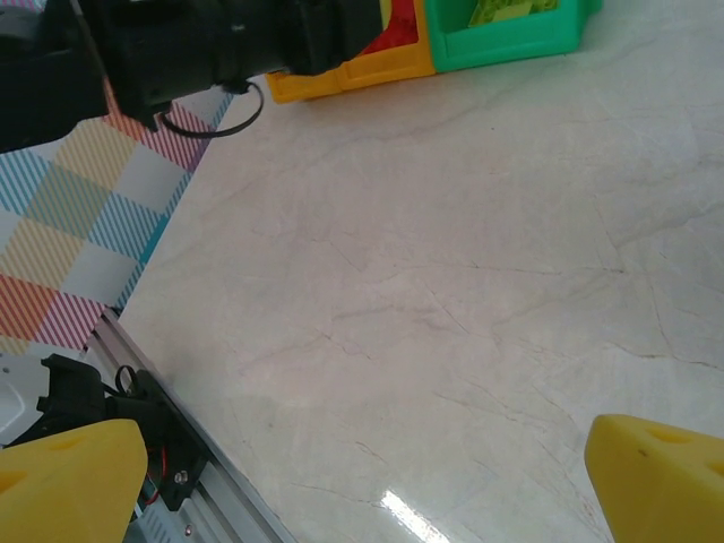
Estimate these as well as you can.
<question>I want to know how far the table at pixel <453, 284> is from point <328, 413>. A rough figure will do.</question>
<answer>15 centimetres</answer>
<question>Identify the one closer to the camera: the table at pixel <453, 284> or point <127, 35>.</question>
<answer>point <127, 35></answer>
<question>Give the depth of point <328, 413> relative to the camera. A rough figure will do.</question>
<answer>37 centimetres</answer>
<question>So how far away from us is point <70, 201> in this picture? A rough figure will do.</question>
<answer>65 centimetres</answer>
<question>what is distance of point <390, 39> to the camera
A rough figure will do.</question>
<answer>46 centimetres</answer>
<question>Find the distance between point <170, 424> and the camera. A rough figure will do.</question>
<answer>48 centimetres</answer>
